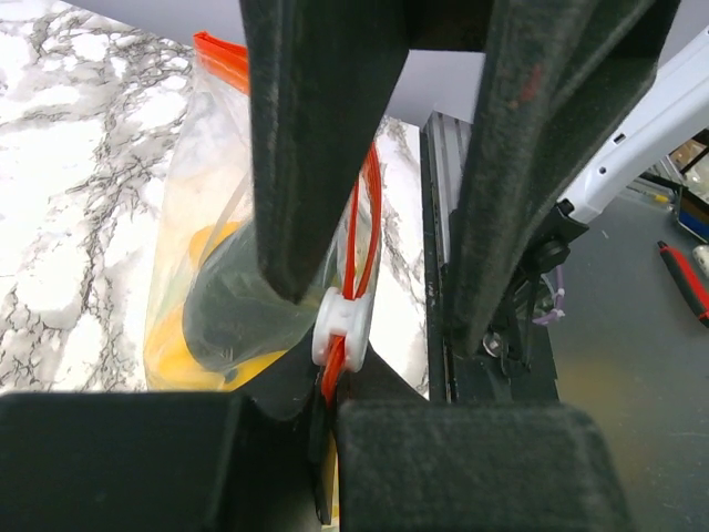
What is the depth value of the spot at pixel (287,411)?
~67 millimetres
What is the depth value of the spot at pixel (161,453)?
~32 millimetres
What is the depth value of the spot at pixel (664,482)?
~432 millimetres
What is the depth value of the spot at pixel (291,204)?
~66 millimetres
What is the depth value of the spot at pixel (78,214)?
~384 millimetres
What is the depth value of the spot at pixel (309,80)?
~62 millimetres
